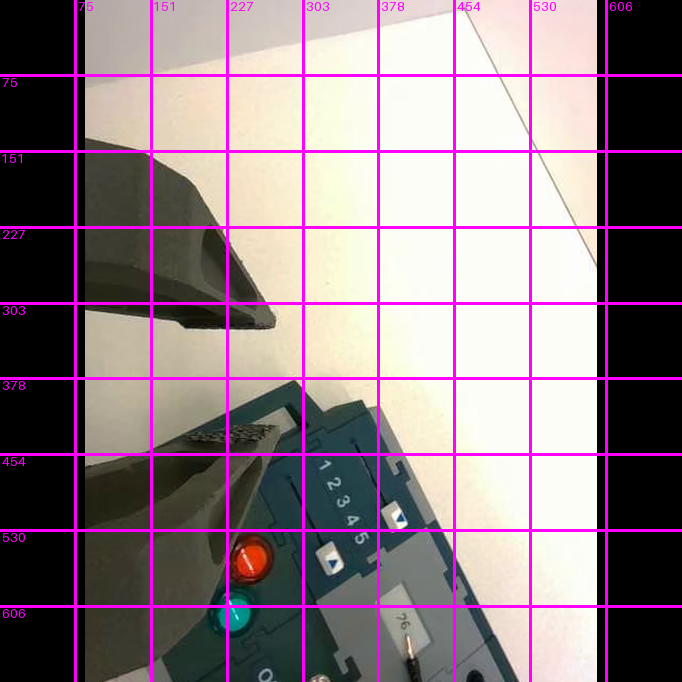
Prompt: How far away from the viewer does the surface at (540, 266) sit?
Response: I'd say 0.551 metres.

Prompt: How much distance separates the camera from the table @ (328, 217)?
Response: I'd estimate 0.482 metres.

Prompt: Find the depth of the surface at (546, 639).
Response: I'd say 0.455 metres.

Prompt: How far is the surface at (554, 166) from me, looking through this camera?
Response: That's 0.575 metres.

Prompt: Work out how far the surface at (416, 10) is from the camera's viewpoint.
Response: Looks like 0.555 metres.

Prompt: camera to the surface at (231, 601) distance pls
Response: It's about 0.295 metres away.

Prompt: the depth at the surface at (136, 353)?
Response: It's roughly 0.402 metres from the lens.

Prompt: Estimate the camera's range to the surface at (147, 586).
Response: It's 0.069 metres away.

